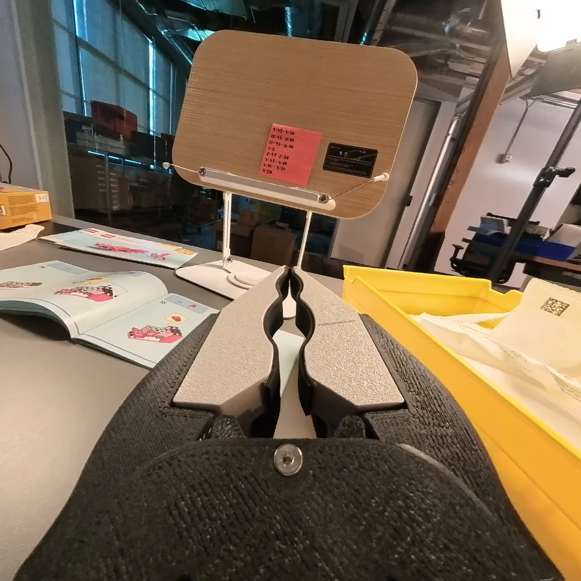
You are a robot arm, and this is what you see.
> So how far is pixel column 247, row 169 from pixel column 285, row 106 in cm? Just the number.
10.4
> How far away does pixel column 300, row 143 sit from the point where this was shot in cm? Just the number.
35.9
> So how far is pixel column 300, row 143 from pixel column 346, row 81 in cm? Just the number.
10.3
> Taking pixel column 72, row 200 as the closer one, how much farther is pixel column 412, row 137 in cm? Just the number.
52.9
> between pixel column 285, row 106 and pixel column 157, row 76 which is further from camera
pixel column 157, row 76
> Estimate how far from the lens pixel column 346, row 81 is. (Unit: cm) Just the number.
34.5
